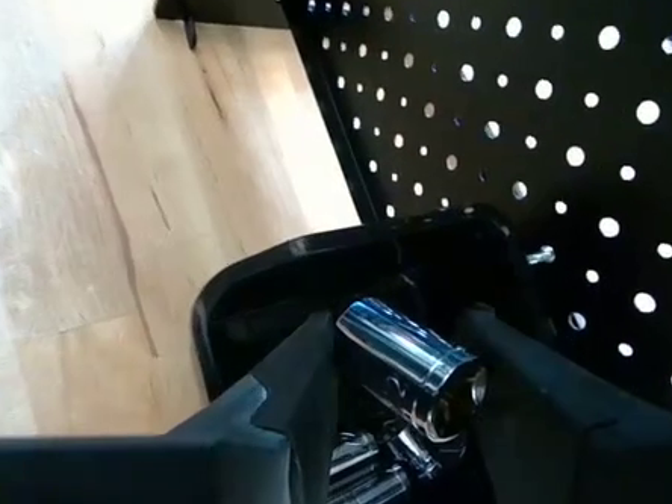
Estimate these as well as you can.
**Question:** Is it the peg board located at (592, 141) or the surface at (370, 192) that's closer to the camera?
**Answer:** That would be the peg board located at (592, 141).

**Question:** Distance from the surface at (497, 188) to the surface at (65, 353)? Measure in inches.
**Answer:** Around 6.9 inches.

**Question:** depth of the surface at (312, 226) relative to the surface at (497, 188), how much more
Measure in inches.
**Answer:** My estimate is 3.1 inches.

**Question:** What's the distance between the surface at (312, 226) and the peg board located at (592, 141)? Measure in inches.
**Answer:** Estimated: 5.8 inches.

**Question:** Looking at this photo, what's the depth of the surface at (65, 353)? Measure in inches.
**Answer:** The surface at (65, 353) sits about 7.5 inches away.

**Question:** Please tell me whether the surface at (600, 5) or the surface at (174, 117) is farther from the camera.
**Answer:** Farther: the surface at (174, 117)

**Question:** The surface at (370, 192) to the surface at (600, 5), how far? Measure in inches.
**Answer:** They're about 5.3 inches apart.

